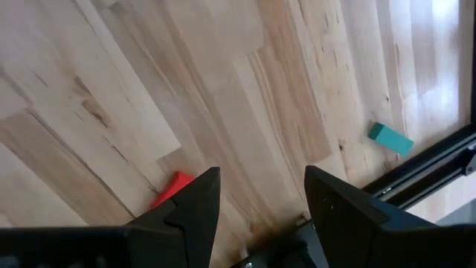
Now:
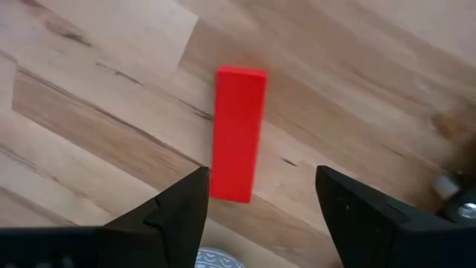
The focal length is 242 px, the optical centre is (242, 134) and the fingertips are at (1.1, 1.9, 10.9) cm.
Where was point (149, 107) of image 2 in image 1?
[120, 173]
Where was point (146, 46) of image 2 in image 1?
[143, 143]
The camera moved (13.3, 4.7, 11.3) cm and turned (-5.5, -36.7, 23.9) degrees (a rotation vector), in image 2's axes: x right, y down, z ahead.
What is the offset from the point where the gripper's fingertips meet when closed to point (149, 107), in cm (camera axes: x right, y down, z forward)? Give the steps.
Same point in image 1: (120, 173)
Lens distortion: small
Without the rotation = (120, 173) rotated by (5.5, 36.7, -23.9) degrees = (300, 158)
Shift in x = 300 - 149 = 151 px
Pixels from centre = 300 - 242 = 58 px
Depth = (focal length * move right - pixels from centre * move ahead) / shift = (242 * 13.3 - 58 * 11.3) / 151 = (3218.6 - 655.4) / 151 = 2563.2 / 151 = 17.0 cm
Right of the camera = (x - centre x) * depth / focal length = (149 - 242) * 17.0 / 242 = -6.5 cm
Down from the camera = (y - centre y) * depth / focal length = (107 - 134) * 17.0 / 242 = -1.9 cm
Offset = (right, down, depth) - fingertips = (-6.5, -1.9, 17.0) - (1.1, 1.9, 10.9) = (-7.6, -3.8, 6.1) cm
Between the fingers? no
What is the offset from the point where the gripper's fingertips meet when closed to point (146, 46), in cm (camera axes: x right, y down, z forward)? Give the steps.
Same point in image 1: (143, 143)
Lens distortion: small
Without the rotation = (143, 143) rotated by (5.5, 36.7, -23.9) degrees = (307, 125)
Shift in x = 307 - 146 = 161 px
Pixels from centre = 307 - 242 = 65 px
Depth = (focal length * move right - pixels from centre * move ahead) / shift = (242 * 13.3 - 65 * 11.3) / 161 = (3218.6 - 734.5) / 161 = 2484.1 / 161 = 15.4 cm
Right of the camera = (x - centre x) * depth / focal length = (146 - 242) * 15.4 / 242 = -6.1 cm
Down from the camera = (y - centre y) * depth / focal length = (46 - 134) * 15.4 / 242 = -5.6 cm
Offset = (right, down, depth) - fingertips = (-6.1, -5.6, 15.4) - (1.1, 1.9, 10.9) = (-7.2, -7.5, 4.5) cm
Between the fingers? no
